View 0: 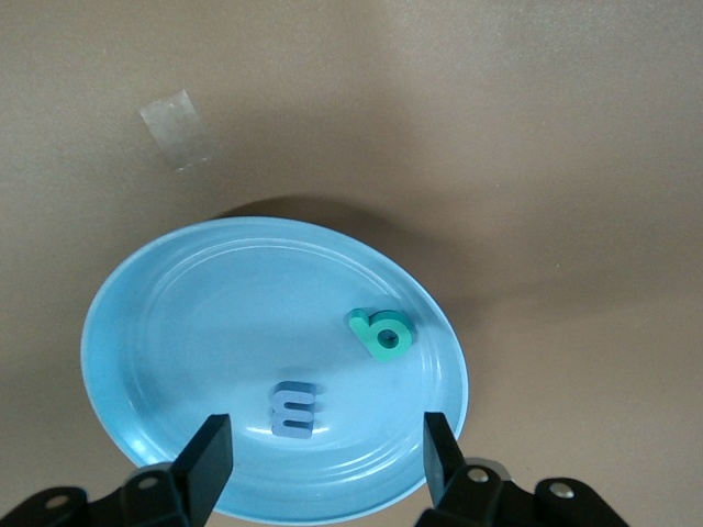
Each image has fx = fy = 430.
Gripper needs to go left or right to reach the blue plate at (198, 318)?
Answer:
left
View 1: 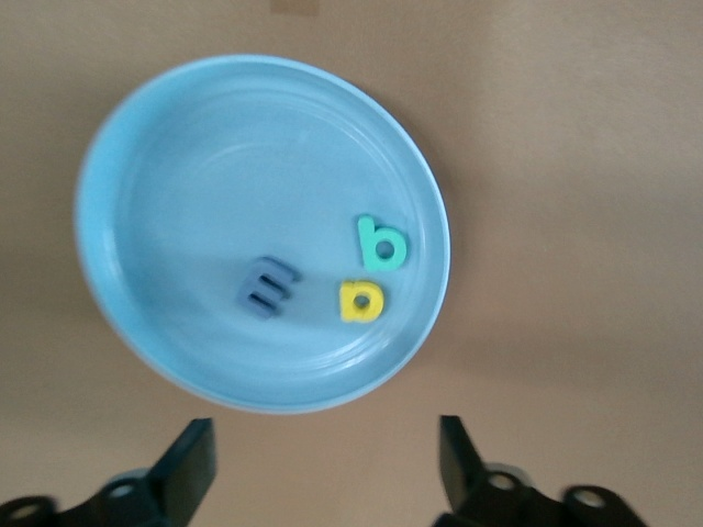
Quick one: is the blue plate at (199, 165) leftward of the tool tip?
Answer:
yes
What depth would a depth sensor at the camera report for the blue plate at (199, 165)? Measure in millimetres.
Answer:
about 228 millimeters
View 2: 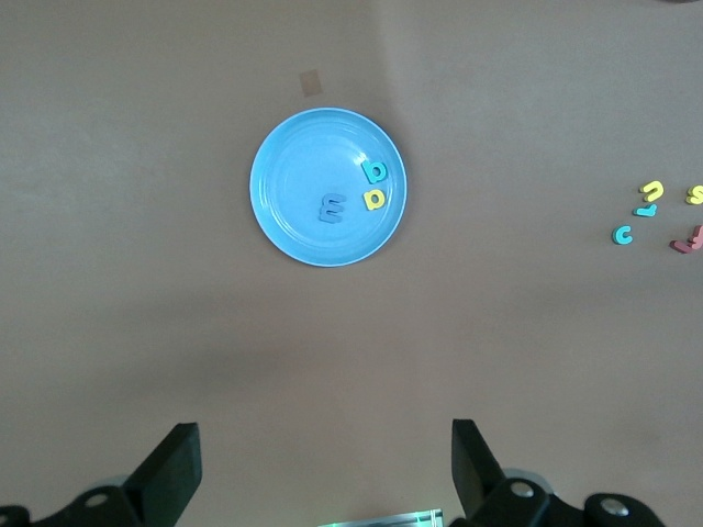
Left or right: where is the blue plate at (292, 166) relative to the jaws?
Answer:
left
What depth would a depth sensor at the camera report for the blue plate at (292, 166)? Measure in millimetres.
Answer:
about 547 millimeters
